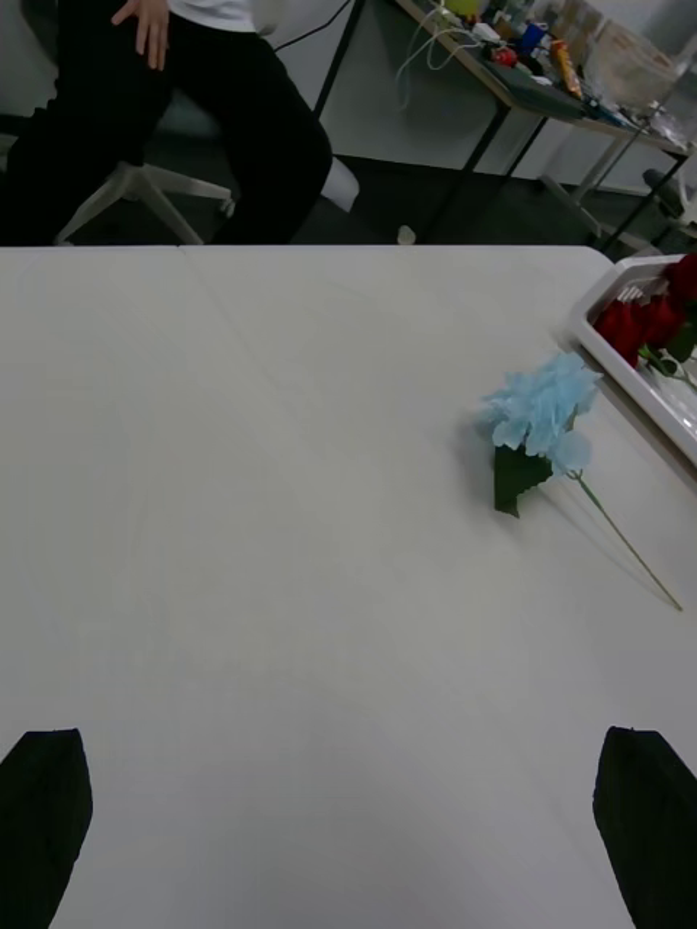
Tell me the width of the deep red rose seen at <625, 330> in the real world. 7.0 cm
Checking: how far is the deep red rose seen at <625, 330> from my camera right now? 74.8 cm
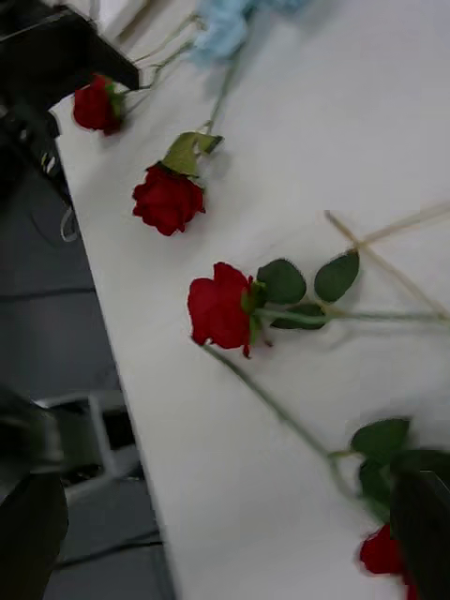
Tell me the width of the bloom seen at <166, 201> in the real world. 6.9 cm
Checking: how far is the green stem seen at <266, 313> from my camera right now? 34.4 cm
